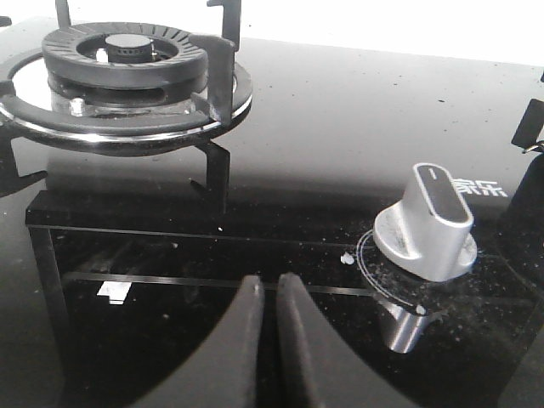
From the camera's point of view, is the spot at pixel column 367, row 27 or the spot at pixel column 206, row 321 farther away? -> Farther: the spot at pixel column 367, row 27
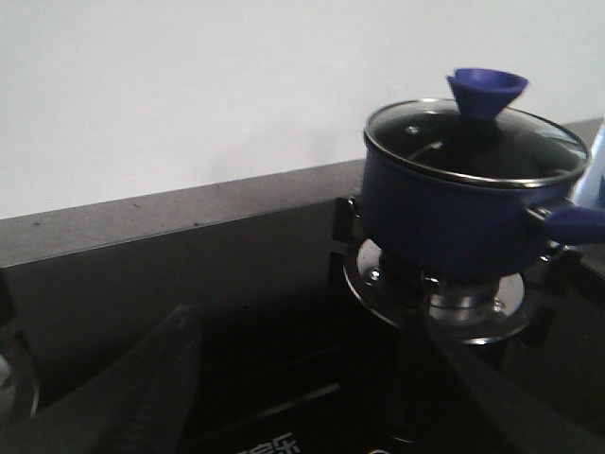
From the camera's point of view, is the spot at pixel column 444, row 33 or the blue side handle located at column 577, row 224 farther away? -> Farther: the spot at pixel column 444, row 33
